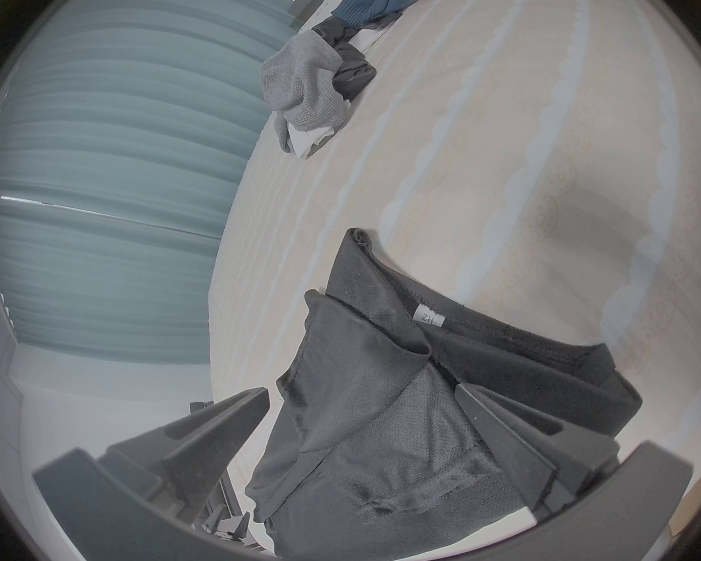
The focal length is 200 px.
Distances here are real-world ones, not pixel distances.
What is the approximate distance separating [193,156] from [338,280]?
4.785ft

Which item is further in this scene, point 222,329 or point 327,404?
point 222,329

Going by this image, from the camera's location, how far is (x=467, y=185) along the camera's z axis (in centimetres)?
11.2

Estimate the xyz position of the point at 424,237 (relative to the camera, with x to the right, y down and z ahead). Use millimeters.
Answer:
(49, -29, 131)

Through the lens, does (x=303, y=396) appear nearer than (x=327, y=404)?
No

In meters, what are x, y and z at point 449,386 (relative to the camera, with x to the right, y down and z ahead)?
(0.052, 0.056, 0.094)

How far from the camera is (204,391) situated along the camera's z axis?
5.883ft

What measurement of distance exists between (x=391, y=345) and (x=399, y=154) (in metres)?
0.154

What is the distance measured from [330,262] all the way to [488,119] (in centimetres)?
18.0

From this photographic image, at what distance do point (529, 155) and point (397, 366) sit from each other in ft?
0.482

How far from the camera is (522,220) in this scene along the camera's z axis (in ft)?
0.284

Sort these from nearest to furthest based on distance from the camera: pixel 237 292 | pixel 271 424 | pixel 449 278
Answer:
pixel 449 278 → pixel 271 424 → pixel 237 292

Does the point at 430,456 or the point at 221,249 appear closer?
the point at 430,456

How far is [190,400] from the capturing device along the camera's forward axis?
1.629m

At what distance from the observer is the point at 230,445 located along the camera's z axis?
5.8 cm

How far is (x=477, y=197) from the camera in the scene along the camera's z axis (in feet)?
0.350

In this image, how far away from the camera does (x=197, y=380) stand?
1832 millimetres

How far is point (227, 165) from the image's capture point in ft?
3.645

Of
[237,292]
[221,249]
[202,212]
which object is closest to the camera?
[237,292]

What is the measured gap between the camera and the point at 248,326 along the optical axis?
393 mm

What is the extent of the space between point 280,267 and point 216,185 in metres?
1.303

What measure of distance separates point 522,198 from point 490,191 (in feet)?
0.065

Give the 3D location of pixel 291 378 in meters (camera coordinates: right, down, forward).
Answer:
(-0.064, 0.105, 0.204)
